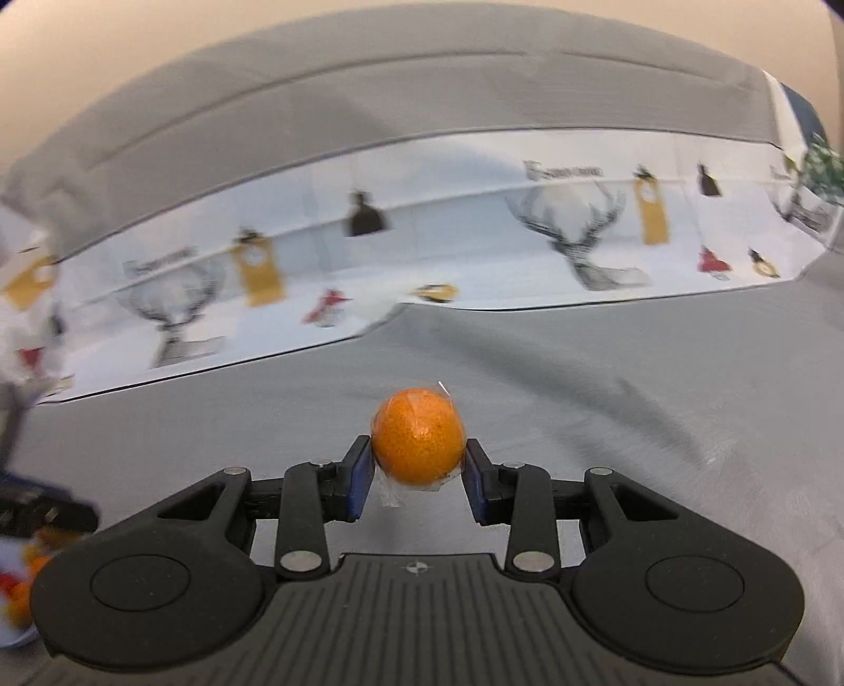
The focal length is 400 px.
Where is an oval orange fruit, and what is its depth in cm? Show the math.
Location: (417, 429)
Endpoints: (418, 389), (418, 485)
Size in pixels = 485 − 389 = 96 px
Real size ≈ 3.1 cm
Depth = focal length × real size ÷ size in pixels = 400 × 3.1 ÷ 96 = 12.9 cm
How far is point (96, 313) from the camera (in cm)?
48.6
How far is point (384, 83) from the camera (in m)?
0.430
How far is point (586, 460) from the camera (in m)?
0.264
